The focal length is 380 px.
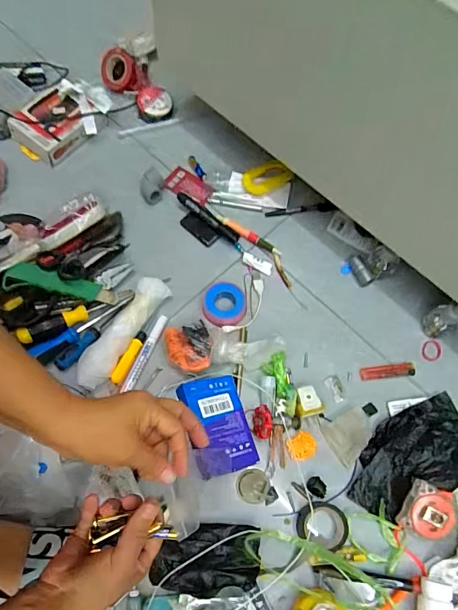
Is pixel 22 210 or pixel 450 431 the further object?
pixel 22 210

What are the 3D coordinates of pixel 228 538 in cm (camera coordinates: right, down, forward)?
(-0.1, 30.7, 43.7)

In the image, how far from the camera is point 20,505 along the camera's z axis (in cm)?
42.9

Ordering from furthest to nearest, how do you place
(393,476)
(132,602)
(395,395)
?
1. (395,395)
2. (393,476)
3. (132,602)

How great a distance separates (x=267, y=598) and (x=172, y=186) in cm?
71.7

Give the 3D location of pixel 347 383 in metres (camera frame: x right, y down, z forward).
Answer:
(0.186, 0.133, 0.592)

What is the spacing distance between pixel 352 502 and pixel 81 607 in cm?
38.8

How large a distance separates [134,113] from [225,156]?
0.22 m

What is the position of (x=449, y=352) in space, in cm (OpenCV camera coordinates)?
(35.5, 8.8, 62.6)

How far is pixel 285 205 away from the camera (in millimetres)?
748

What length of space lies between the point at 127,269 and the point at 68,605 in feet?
1.62

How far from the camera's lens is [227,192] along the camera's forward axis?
775 millimetres

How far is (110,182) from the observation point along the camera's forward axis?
766 millimetres

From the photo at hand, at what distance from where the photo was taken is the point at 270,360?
0.58 meters

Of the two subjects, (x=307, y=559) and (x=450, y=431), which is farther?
(x=450, y=431)

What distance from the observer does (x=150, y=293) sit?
62.2 centimetres

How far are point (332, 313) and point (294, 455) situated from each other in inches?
9.95

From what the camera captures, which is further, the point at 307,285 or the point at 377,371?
the point at 307,285

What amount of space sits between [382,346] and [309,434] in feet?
0.65

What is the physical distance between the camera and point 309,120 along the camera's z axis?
1317 millimetres

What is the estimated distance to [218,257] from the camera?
687 millimetres

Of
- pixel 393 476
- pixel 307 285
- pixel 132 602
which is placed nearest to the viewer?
pixel 132 602

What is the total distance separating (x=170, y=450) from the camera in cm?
31.6
